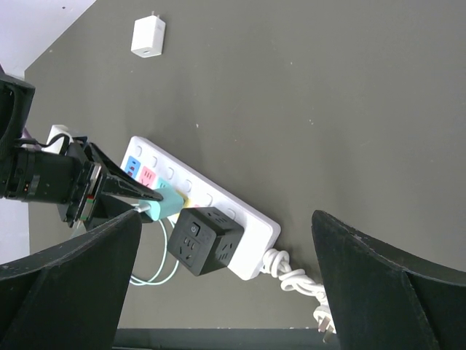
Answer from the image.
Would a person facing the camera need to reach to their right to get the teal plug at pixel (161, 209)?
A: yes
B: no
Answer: A
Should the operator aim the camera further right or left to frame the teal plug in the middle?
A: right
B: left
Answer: B
